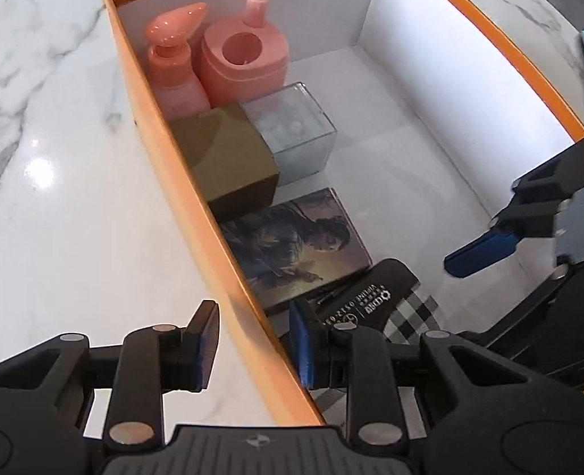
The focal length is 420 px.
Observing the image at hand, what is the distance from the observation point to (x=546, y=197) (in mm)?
193

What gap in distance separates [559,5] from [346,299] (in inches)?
70.22

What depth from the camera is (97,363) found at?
3.50 inches

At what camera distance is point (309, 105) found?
264mm

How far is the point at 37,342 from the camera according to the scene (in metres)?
0.224

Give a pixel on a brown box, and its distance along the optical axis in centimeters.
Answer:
[227,159], 23.8 centimeters

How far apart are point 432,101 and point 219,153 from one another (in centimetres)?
18.2

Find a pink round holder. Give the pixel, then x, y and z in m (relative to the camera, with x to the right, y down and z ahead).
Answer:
[245,65], at (-0.027, -0.102, 0.236)

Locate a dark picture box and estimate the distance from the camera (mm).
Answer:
(301, 244), 248 mm

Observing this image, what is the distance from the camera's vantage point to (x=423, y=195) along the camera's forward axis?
304 mm

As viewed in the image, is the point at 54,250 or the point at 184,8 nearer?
the point at 184,8

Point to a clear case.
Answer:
(295, 130)

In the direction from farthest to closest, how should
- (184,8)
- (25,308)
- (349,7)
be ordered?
(349,7) > (25,308) > (184,8)

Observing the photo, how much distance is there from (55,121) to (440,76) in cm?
30.3

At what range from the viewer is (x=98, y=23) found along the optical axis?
0.339 metres

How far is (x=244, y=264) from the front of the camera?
237mm

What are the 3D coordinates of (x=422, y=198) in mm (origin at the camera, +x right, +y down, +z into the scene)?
(97, -28, 303)

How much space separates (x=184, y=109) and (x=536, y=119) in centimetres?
22.3

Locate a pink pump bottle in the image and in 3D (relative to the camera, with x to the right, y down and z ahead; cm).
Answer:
(173, 69), at (-6.6, -9.4, 21.8)

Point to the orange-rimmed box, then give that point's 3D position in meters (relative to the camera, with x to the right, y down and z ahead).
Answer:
[188,185], at (-0.039, -0.019, 0.154)

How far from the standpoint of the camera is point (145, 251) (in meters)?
0.260

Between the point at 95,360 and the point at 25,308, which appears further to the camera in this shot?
the point at 25,308

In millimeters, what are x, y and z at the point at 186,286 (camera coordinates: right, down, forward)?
(-65, 30, 255)
